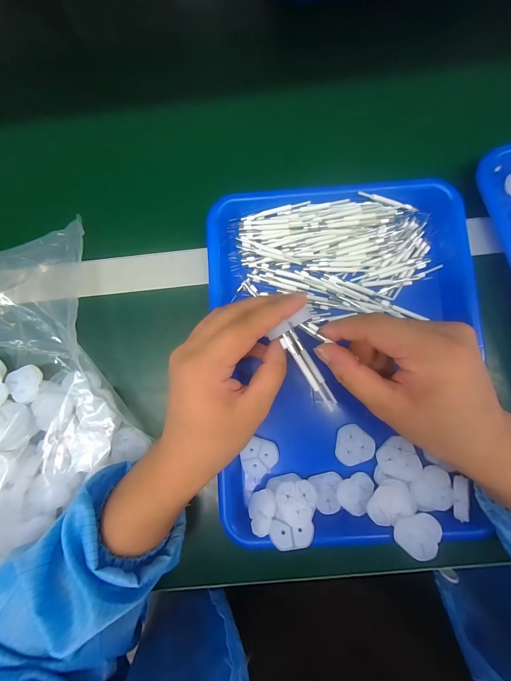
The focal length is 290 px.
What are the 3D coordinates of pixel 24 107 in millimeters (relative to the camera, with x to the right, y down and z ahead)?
(-575, -580, 716)

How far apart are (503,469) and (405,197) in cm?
25.6

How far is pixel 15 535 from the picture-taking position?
25.8 cm

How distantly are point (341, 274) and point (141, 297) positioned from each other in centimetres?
20.9

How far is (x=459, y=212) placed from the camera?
275 millimetres

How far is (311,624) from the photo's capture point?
11.97 inches

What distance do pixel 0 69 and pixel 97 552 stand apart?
99.9 cm

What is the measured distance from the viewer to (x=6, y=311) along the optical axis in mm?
308

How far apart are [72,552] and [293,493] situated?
17.3 cm

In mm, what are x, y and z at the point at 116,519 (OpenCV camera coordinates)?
(-103, 134, 214)

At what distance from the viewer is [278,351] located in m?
0.213

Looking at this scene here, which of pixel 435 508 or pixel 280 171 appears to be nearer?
pixel 435 508

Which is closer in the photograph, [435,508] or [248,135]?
[435,508]

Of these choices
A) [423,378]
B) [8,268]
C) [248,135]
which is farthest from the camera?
[248,135]

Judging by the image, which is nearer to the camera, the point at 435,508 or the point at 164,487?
the point at 164,487

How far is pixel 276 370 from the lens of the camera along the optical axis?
8.26 inches

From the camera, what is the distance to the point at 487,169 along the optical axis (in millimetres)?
280

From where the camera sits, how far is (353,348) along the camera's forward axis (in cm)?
22.2

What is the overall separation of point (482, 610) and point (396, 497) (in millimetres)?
153

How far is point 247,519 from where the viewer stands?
0.262 metres

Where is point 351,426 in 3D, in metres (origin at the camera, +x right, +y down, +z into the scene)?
(0.093, 0.083, 0.277)

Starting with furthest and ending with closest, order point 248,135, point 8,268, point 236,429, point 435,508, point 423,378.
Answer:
point 248,135
point 8,268
point 435,508
point 236,429
point 423,378
